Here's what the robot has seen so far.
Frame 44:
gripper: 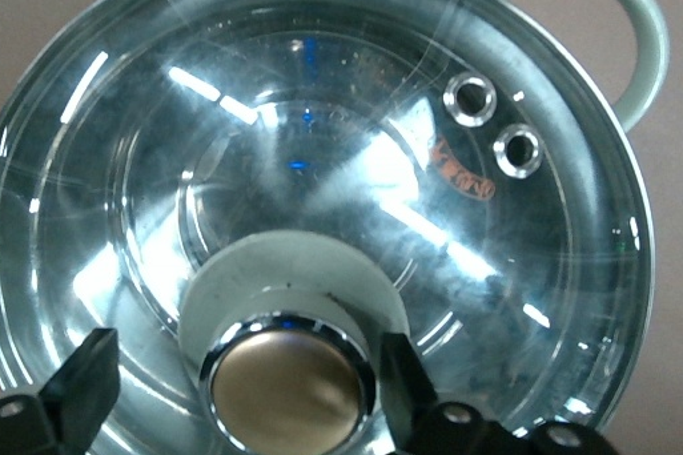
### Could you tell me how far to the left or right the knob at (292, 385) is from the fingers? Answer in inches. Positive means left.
-0.5

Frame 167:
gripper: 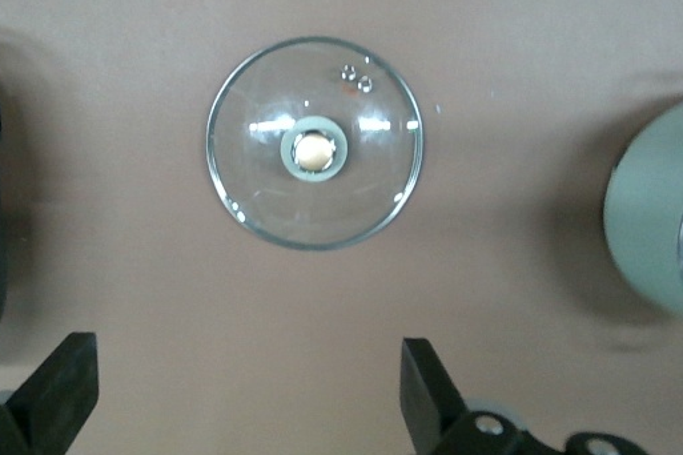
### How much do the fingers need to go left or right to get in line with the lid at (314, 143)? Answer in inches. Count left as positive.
-1.7

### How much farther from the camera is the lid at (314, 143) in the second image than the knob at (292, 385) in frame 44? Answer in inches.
15.8

